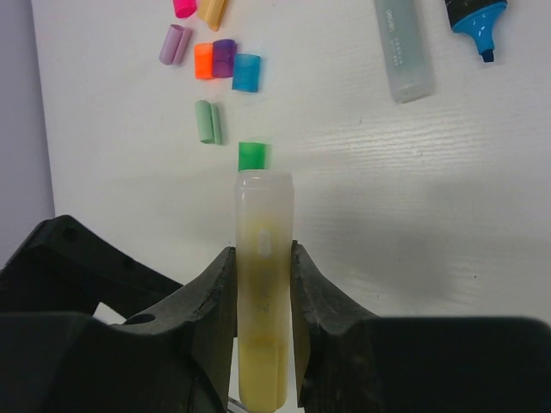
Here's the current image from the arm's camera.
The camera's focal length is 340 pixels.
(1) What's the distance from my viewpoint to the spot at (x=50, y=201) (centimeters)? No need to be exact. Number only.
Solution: 68
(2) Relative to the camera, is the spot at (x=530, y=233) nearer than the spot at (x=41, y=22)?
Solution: Yep.
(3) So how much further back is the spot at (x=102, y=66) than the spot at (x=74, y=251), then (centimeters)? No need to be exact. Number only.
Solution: 32
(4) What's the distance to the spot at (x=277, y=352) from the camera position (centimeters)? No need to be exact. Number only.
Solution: 15
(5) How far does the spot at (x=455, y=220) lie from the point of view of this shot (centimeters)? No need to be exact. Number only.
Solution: 21
